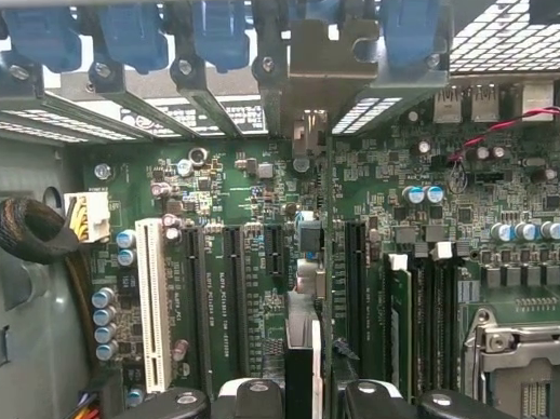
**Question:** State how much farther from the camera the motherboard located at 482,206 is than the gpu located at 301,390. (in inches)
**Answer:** 3.6

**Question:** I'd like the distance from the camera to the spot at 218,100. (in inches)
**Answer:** 5.0

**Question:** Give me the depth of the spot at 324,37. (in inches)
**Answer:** 3.9

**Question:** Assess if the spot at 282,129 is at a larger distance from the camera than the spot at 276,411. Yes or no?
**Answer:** Yes.

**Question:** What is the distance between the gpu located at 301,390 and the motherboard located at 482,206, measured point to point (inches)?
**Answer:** 5.7

